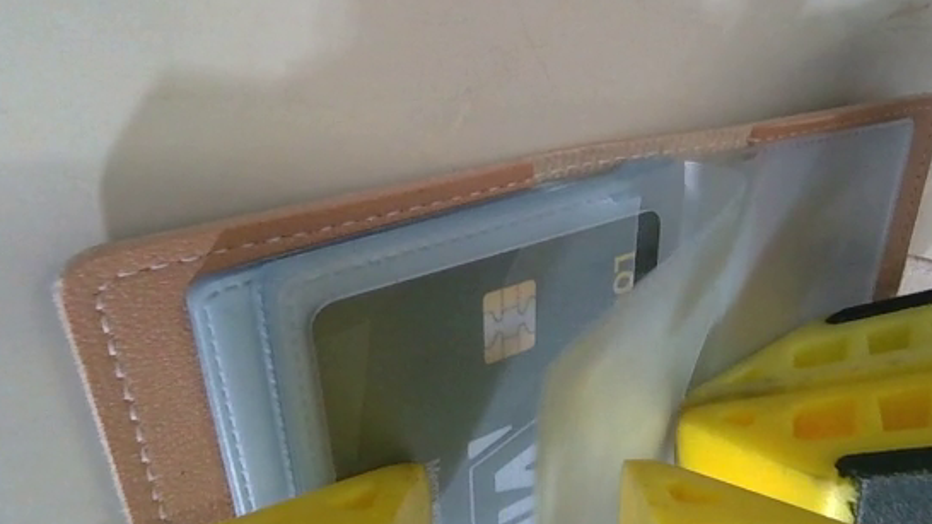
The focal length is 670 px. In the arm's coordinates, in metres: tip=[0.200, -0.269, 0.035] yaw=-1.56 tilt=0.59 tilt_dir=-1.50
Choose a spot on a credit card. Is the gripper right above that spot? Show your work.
Credit card: at (458, 366)
Spot straight below the gripper: (490, 463)
Offset right in the picture ≈ -0.004 m
Offset up in the picture ≈ 0.019 m
Picture right, in the arm's axes = (cos(yaw), sin(yaw)) = (cos(-1.56), sin(-1.56)) = (0.011, -1.000)
Picture up, in the arm's axes = (-sin(yaw), cos(yaw)) = (1.000, 0.011)
Move = offset right × picture right + offset up × picture up = -0.004 × (0.011, -1.000) + 0.019 × (1.000, 0.011) = (0.019, 0.004) m
New position = tip + move = (0.200, -0.269) + (0.019, 0.004) = (0.219, -0.265) m
Length of the move = √(0.019² + 0.004²) = 0.019 m
Lined up (within 0.02 m)? 0.019 < 0.02, so yes
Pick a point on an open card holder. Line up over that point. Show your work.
Open card holder: at (149, 349)
Spot straight below the gripper: (490, 463)
Offset right in the picture ≈ -0.039 m
Offset up in the picture ≈ 0.030 m
Picture right, in the arm's axes = (cos(yaw), sin(yaw)) = (cos(-1.56), sin(-1.56)) = (0.011, -1.000)
Picture up, in the arm's axes = (-sin(yaw), cos(yaw)) = (1.000, 0.011)
Move = offset right × picture right + offset up × picture up = -0.039 × (0.011, -1.000) + 0.030 × (1.000, 0.011) = (0.030, 0.039) m
New position = tip + move = (0.200, -0.269) + (0.030, 0.039) = (0.230, -0.230) m
Length of the move = √(0.030² + 0.039²) = 0.049 m
Already lined up (within 0.02 m)? 0.049 ≥ 0.02, so no
